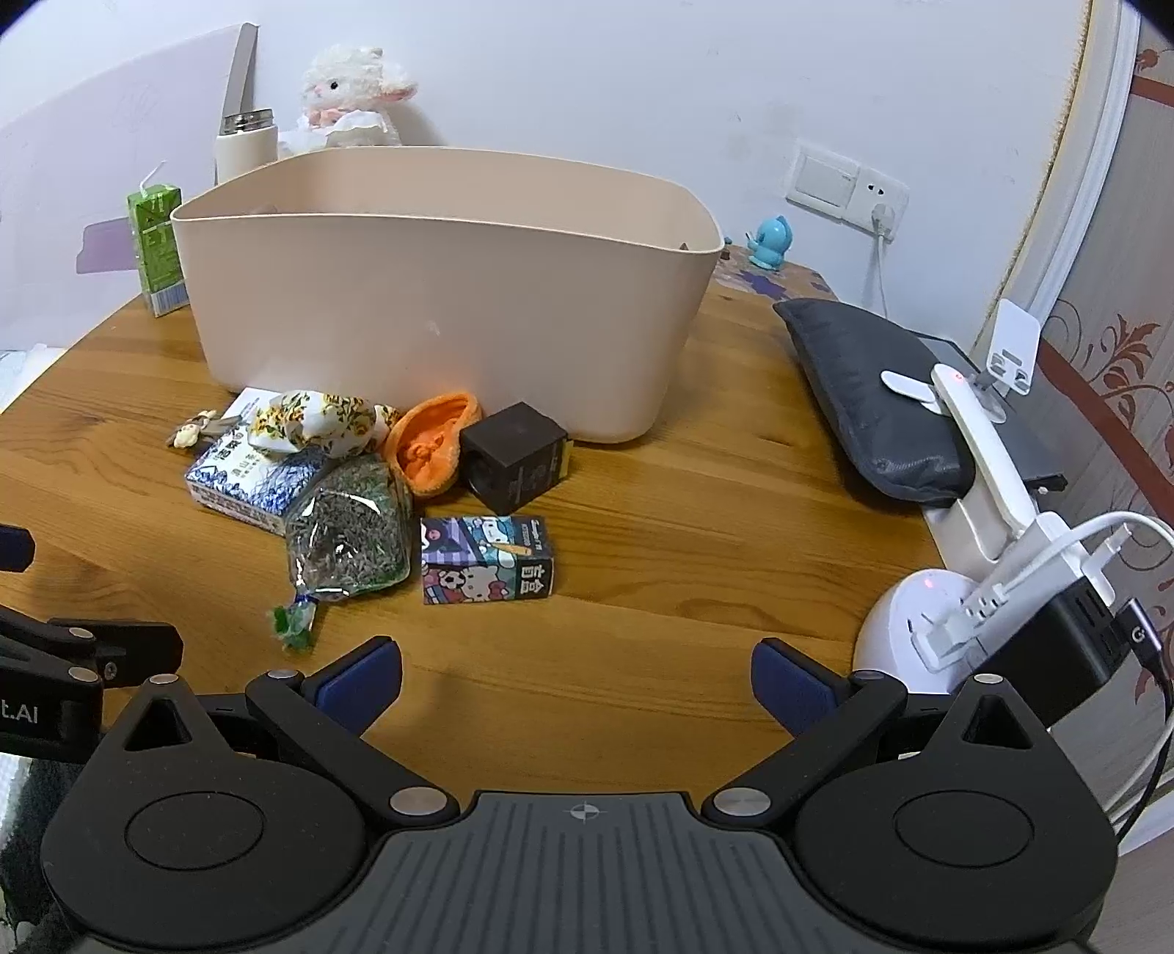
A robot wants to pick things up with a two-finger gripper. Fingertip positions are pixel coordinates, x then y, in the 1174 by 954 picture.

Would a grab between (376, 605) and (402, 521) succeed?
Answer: No

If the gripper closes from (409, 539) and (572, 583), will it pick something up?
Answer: No

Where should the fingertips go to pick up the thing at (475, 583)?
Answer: [[460, 514], [465, 638]]

